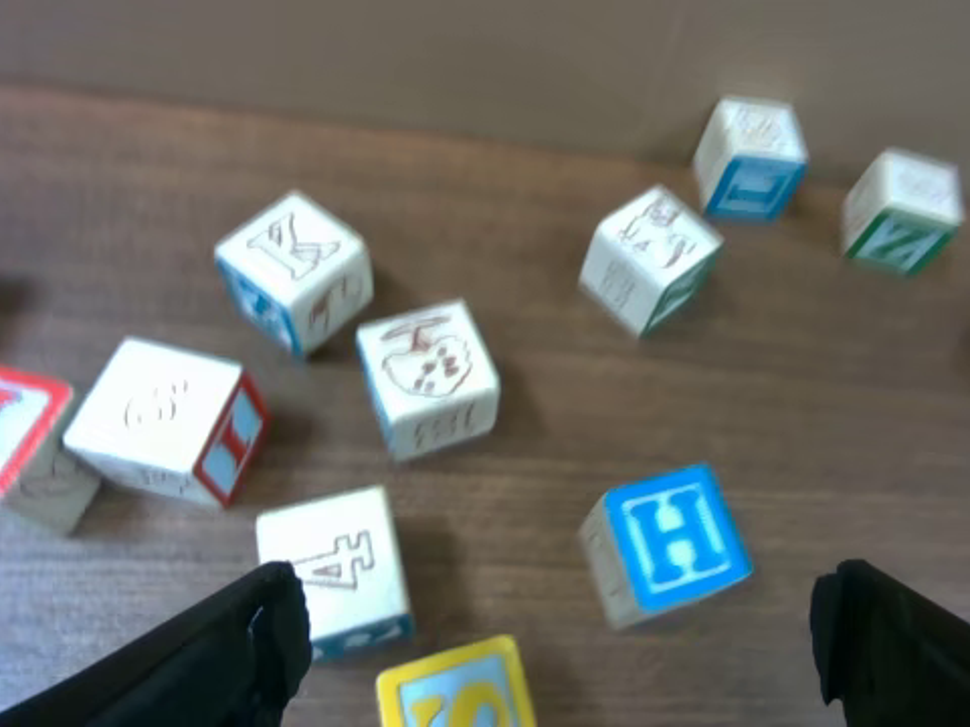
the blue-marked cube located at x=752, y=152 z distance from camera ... 23.6 cm
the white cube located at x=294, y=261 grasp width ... 4.2 cm
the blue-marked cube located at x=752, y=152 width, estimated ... 4.3 cm
